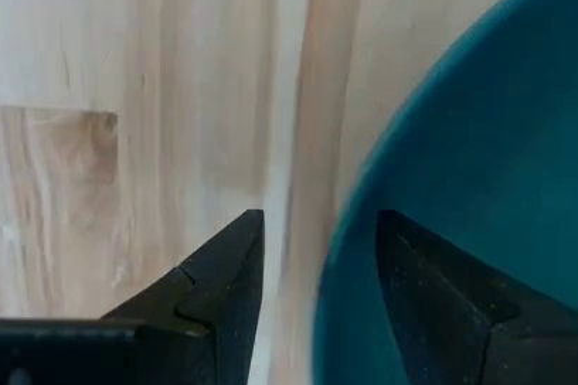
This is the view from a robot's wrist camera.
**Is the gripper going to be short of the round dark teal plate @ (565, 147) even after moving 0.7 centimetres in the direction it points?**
Yes.

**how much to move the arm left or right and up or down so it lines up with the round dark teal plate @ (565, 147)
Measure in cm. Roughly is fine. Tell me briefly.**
Roughly 6 centimetres right and 1 centimetre up.

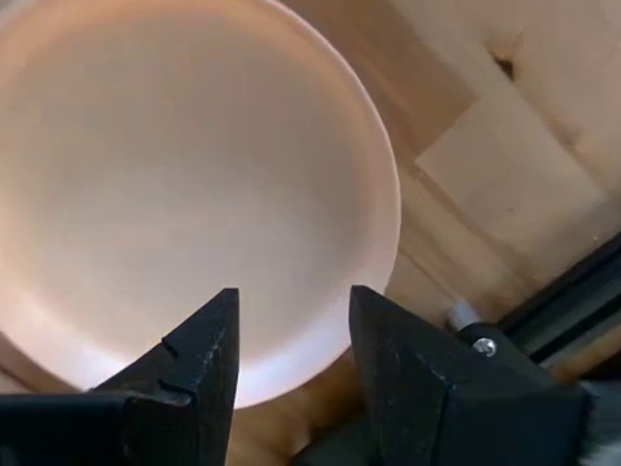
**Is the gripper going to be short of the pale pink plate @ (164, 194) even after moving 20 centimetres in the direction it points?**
No.

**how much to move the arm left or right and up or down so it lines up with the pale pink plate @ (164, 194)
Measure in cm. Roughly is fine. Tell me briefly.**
Roughly 5 centimetres left and 1 centimetre up.

